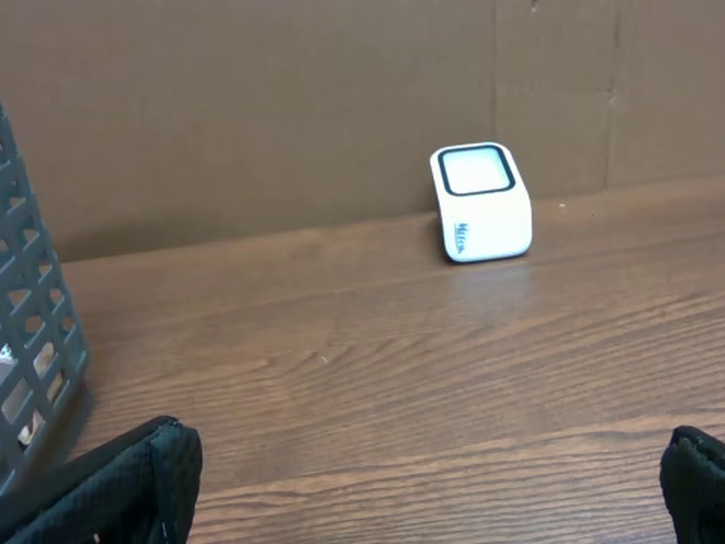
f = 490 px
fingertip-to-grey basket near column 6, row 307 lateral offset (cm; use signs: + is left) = +22.9
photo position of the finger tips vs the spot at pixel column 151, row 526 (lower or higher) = higher
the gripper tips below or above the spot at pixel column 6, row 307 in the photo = below
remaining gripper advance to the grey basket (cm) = 15.8
